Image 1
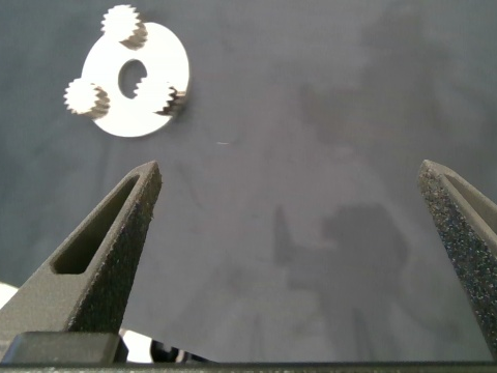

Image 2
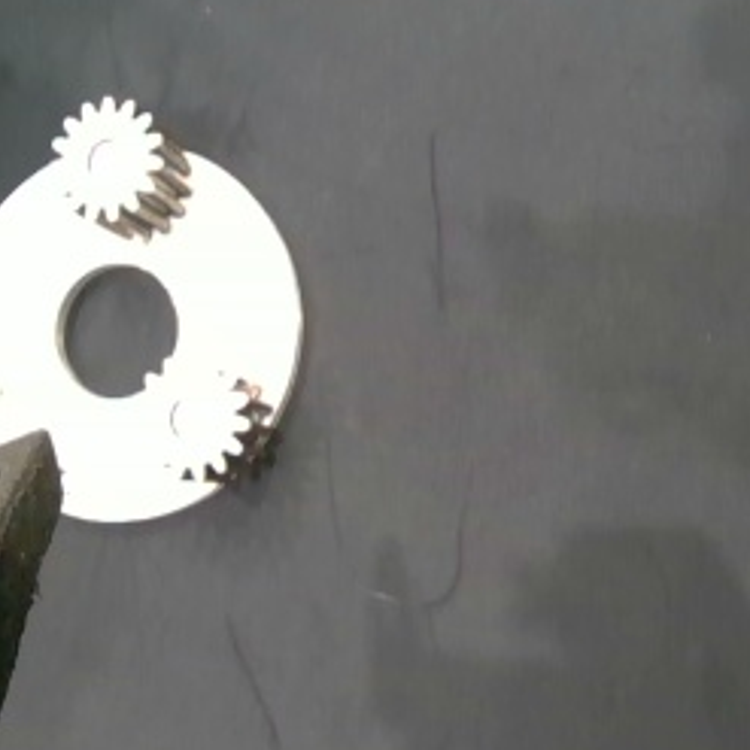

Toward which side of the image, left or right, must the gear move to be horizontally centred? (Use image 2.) right
